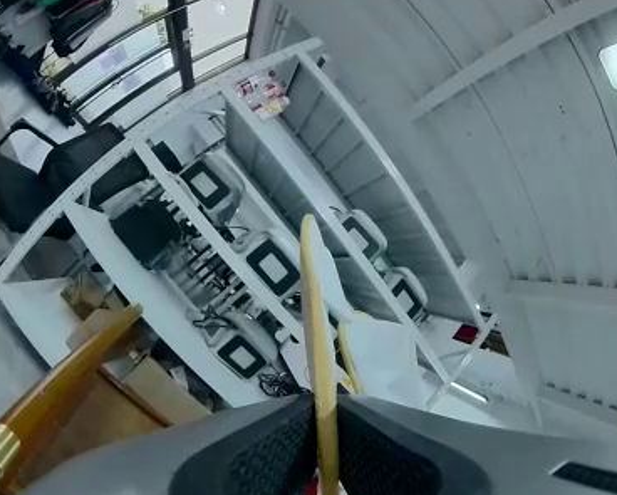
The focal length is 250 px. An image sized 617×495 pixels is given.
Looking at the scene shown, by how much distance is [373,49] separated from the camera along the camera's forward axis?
5.921 feet

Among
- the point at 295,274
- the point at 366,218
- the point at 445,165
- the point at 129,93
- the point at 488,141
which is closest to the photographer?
the point at 295,274

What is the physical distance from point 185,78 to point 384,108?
5.578m

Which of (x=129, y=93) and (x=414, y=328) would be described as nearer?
(x=414, y=328)

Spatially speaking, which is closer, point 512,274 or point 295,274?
point 295,274

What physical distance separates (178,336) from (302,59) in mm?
1370

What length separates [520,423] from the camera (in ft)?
10.016

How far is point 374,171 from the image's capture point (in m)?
1.342

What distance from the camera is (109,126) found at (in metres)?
1.302

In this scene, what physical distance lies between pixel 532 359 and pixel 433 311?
2193 millimetres

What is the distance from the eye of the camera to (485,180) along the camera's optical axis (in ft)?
6.107

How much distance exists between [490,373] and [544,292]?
294.1 centimetres

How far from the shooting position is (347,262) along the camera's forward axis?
1.284m

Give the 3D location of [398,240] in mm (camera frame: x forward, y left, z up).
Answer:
(1603, -583, 50)

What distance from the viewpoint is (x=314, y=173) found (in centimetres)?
174.0

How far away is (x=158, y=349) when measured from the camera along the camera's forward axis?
1.051m

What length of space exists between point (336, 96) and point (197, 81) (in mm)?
6462

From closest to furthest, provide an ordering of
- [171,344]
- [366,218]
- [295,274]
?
[171,344] < [295,274] < [366,218]

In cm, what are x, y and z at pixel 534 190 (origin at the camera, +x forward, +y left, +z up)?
(153.9, -170.4, 47.9)

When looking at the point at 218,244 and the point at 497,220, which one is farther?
the point at 497,220

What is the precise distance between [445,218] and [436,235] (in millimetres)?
917

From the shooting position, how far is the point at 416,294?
134.6 centimetres

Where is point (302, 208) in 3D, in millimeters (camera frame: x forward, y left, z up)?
(1314, 31, 200)
